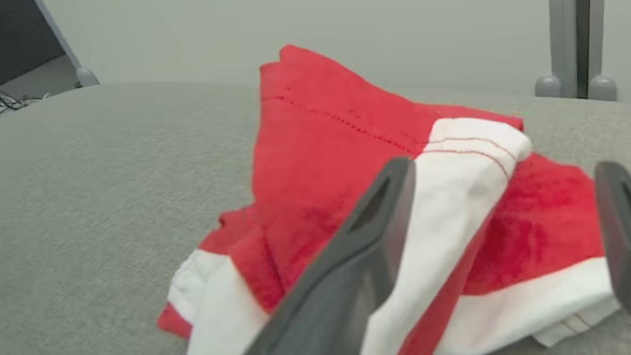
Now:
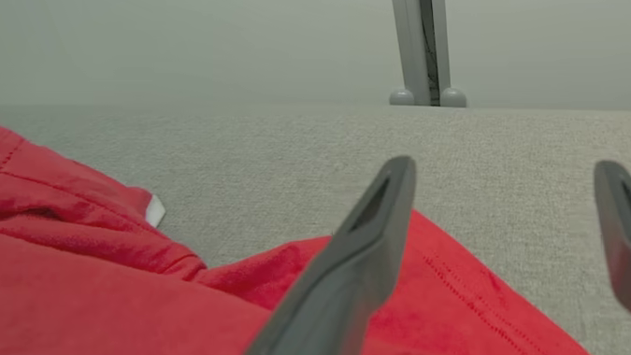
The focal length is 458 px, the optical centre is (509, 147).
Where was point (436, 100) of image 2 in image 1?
[583, 88]
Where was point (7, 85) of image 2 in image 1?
[191, 60]
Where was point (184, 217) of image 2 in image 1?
hidden
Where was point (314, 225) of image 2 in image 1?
hidden
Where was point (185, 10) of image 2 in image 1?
out of view
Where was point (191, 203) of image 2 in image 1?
hidden
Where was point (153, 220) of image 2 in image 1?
hidden
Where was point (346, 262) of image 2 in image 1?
on the gripper
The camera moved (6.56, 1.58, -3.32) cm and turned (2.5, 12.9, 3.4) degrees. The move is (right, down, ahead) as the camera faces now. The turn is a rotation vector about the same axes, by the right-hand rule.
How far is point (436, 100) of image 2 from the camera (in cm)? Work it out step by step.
In image 1: (583, 88)
Lens distortion: small
Corrected for the turn = (583, 88) rotated by (-2.5, -12.9, -3.4) degrees = (476, 108)
Disparity in x = 476 − 436 = 40 px
Pixels from centre = 476 − 509 = -33 px
Depth = (focal length × move right − pixels from centre × move ahead) ÷ disparity = (458 × 6.56 − (-33) × (-3.32)) ÷ 40 = (3004.48 − 109.56) ÷ 40 = 2894.92 ÷ 40 = 72.4 cm
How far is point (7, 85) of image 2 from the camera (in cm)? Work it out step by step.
In image 1: (191, 60)
Lens distortion: too large to triangulate
Depth by eye ≈ 70.4 cm
